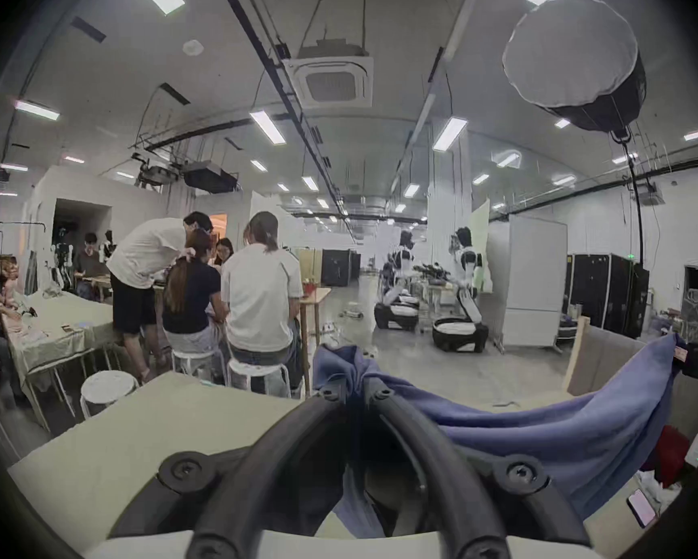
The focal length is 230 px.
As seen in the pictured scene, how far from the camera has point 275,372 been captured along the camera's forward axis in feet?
3.713

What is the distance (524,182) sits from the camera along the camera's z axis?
19.158 ft

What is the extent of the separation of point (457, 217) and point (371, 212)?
353.1cm

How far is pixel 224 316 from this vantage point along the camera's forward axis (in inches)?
49.23

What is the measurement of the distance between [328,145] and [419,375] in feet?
23.069

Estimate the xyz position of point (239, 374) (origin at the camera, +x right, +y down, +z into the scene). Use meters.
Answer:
(-0.578, 0.498, 1.055)

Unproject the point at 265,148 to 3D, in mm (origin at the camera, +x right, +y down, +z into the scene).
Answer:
(-2611, -4087, 6097)

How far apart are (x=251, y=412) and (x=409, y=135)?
694.9 centimetres

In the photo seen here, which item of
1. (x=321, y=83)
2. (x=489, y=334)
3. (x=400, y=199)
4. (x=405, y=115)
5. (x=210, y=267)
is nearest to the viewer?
(x=210, y=267)

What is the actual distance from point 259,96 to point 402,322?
4.997 m

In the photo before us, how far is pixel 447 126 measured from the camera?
3.053 m

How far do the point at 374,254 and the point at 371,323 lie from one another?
417.6 centimetres

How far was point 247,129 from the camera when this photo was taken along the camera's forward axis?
521.3cm

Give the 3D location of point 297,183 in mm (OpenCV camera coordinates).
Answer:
(-1772, -3288, 7318)

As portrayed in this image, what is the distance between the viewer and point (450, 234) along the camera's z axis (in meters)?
5.234

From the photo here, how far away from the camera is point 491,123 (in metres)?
4.303

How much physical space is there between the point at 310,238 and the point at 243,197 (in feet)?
8.745

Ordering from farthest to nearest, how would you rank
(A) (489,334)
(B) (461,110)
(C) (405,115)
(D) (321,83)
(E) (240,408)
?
(C) (405,115) > (B) (461,110) > (A) (489,334) > (D) (321,83) > (E) (240,408)

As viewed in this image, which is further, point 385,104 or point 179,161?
point 179,161

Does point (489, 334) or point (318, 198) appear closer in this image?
point (489, 334)

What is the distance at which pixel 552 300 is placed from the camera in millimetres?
2291

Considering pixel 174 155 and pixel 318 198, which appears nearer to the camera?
pixel 174 155

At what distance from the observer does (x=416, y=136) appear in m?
4.586
